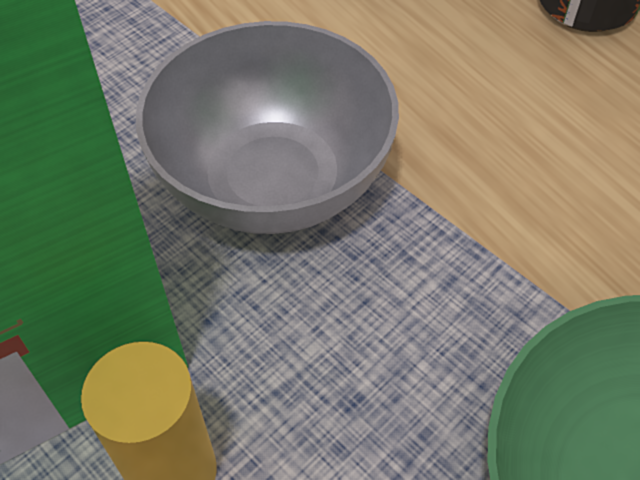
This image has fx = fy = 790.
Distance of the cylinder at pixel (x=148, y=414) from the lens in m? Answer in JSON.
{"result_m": 0.248}
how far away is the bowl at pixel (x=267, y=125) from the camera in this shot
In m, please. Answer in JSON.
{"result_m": 0.415}
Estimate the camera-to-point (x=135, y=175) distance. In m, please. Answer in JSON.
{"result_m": 0.402}
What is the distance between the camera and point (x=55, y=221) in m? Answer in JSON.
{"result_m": 0.232}
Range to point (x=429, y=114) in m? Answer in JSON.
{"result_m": 0.429}
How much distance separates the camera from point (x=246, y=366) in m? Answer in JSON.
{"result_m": 0.341}
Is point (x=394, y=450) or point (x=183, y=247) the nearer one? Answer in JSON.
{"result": "point (x=394, y=450)"}
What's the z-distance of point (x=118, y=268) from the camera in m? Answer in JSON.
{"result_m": 0.264}
